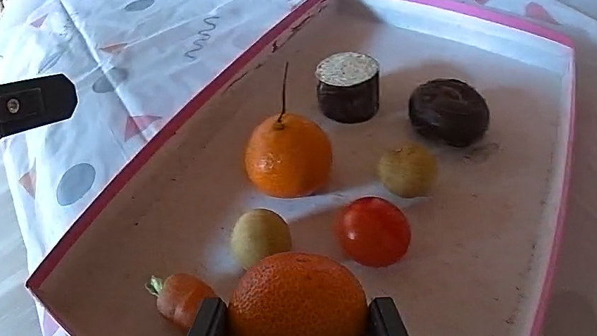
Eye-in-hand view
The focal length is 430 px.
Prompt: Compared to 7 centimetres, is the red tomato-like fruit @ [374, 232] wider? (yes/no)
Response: No.

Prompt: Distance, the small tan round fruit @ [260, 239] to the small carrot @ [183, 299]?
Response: 3.9 centimetres.

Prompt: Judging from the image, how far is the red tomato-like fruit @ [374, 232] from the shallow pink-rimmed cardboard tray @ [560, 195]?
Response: 8.6 centimetres.

